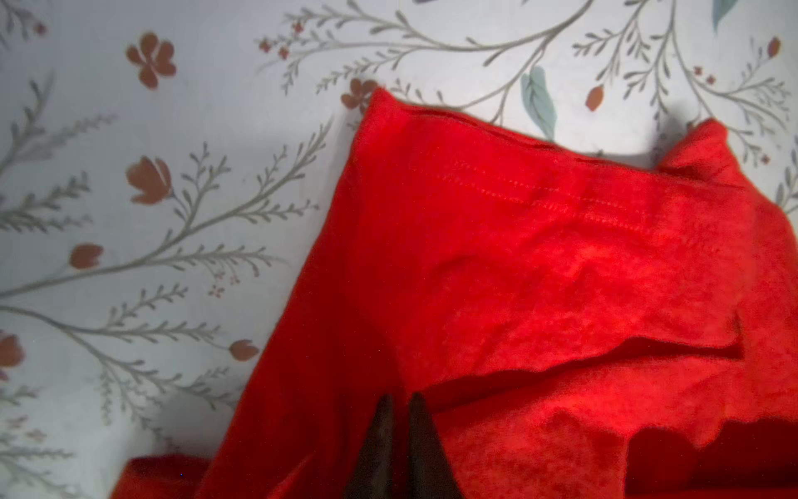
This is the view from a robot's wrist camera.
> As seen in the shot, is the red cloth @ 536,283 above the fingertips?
Yes.
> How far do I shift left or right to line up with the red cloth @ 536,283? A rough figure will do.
With respect to the gripper tips, the lateral displacement of the red cloth @ 536,283 is 2 in to the right.
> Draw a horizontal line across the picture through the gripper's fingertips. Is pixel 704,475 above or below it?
Pixel 704,475 appears below the gripper's fingertips in the picture.
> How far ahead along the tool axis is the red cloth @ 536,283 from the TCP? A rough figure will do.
Ignoring sideways offset, the red cloth @ 536,283 is ahead of the fingertips along the tool axis by 1 in.
